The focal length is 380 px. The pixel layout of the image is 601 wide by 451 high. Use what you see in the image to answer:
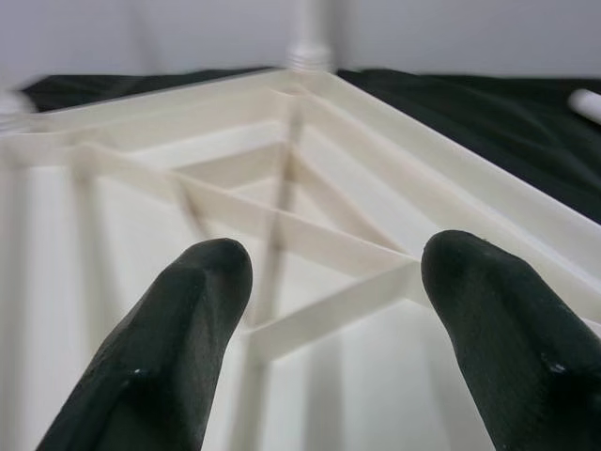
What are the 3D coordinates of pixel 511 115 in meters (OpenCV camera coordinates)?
(0.221, -0.115, 0.402)

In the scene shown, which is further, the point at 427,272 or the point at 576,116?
the point at 576,116

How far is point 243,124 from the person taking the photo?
37.2 centimetres

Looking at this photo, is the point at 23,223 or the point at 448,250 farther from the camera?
the point at 23,223

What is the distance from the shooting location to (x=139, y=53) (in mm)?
513

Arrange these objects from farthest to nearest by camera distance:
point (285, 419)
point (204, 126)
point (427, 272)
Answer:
point (204, 126), point (285, 419), point (427, 272)

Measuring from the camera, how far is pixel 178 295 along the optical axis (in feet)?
0.22

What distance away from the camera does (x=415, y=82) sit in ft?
1.54

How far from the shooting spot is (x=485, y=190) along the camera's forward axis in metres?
0.27

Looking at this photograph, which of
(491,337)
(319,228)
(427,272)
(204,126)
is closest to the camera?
(491,337)

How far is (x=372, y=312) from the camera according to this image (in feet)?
0.65

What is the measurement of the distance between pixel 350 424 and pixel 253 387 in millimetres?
45

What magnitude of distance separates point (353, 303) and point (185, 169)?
180 mm

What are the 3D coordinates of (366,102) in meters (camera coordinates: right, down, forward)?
(0.065, -0.123, 0.387)

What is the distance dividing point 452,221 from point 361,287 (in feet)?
0.32

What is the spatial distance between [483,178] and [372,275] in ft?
0.43

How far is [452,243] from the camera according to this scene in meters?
0.09

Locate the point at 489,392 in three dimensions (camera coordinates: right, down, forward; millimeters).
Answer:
(35, 32, 72)

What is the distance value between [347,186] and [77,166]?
212 mm

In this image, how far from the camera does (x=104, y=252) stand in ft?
0.78

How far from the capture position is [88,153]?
0.31 metres

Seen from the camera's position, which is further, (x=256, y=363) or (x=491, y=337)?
(x=256, y=363)

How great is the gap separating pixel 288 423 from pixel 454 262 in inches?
4.25
